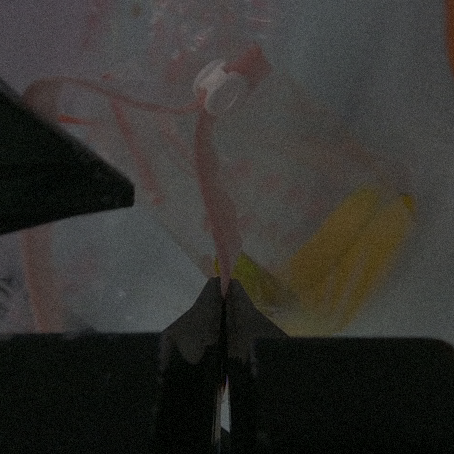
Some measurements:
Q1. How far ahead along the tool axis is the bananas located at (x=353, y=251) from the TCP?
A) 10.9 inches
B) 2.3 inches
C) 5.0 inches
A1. C

